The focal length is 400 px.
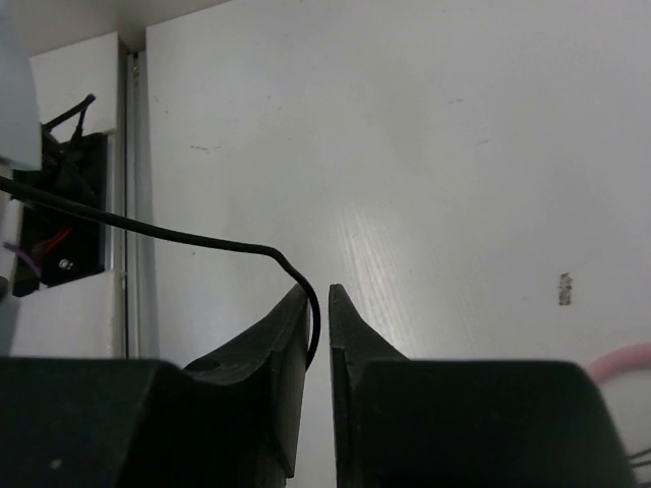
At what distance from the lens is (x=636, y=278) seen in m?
0.35

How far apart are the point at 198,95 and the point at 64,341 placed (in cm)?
33.3

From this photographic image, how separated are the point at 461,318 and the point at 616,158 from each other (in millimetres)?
234

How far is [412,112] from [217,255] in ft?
0.89

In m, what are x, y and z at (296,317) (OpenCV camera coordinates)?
(-0.010, 0.021, 0.109)

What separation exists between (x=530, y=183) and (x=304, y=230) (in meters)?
0.23

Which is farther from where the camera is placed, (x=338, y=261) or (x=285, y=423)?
(x=338, y=261)

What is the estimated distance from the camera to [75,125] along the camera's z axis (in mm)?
519

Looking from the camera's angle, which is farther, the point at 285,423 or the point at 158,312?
the point at 158,312

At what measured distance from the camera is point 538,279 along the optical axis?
1.189 feet

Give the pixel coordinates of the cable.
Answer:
(204, 240)

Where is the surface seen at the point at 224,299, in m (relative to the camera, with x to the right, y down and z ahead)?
(-0.111, 0.058, 0.400)

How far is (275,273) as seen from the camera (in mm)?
403

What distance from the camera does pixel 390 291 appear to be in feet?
1.24

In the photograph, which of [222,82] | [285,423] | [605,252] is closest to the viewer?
[285,423]

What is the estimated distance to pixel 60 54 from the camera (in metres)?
0.59

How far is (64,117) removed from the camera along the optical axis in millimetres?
480

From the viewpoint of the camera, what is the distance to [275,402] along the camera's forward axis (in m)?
0.07

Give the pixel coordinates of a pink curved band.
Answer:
(624, 358)
